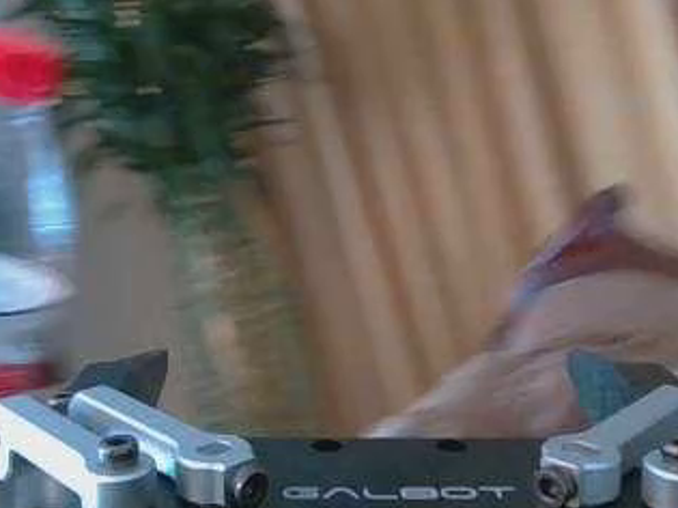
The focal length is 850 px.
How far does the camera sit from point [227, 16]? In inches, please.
79.6 inches.
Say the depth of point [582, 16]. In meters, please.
2.127 meters.
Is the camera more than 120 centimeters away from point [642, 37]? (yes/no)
Yes.
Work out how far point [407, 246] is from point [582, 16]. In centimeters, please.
87.6 centimeters.
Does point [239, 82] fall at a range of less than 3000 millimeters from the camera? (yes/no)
Yes.
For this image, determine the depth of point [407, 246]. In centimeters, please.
263.0 centimeters.
